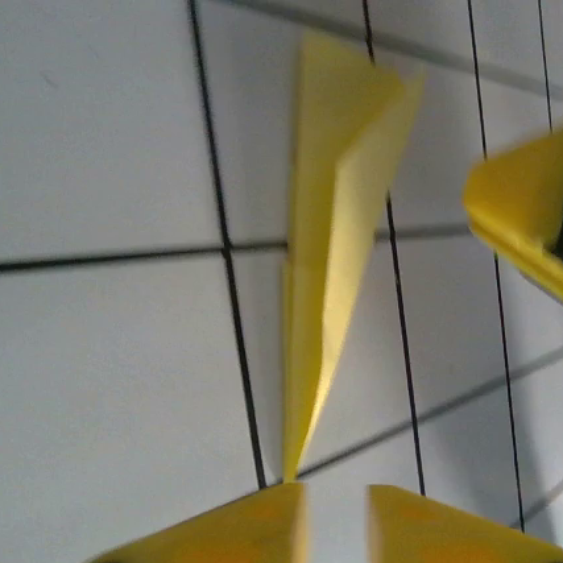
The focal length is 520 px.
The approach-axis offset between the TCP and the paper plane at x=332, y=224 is 6.3 inches.
